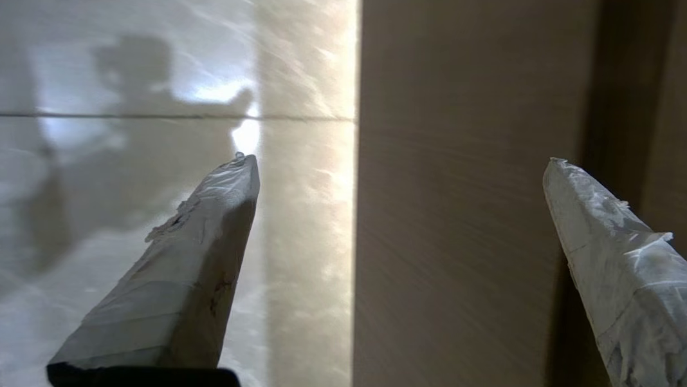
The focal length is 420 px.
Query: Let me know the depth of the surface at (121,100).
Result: approx. 55.8 cm
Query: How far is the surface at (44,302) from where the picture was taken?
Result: approx. 56.6 cm
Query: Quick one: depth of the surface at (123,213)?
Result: approx. 58.2 cm
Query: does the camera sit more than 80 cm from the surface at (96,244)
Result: nope
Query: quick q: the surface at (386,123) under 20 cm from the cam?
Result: nope
